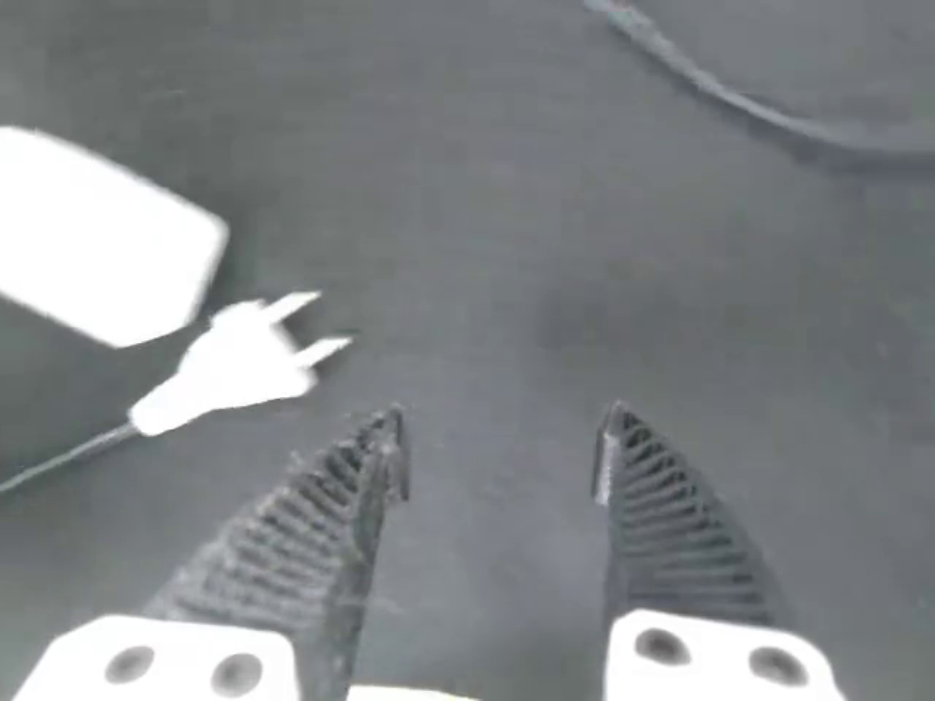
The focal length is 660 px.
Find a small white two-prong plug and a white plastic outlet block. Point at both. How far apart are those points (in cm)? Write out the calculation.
Small white two-prong plug: at (227, 365), depth: about 16.2 cm
White plastic outlet block: at (104, 256), depth: about 15.6 cm
Gap across the image: about 3.7 cm
Depth gap = 16.2 - 15.6 = 0.6 cm
Straight-line distance = sqrt(gap across the image^2 + depth gap^2) = sqrt(3.7^2 + 0.6^2) = 3.7 cm
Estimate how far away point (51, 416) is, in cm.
16.5
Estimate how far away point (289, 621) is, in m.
0.081
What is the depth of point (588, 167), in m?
0.150
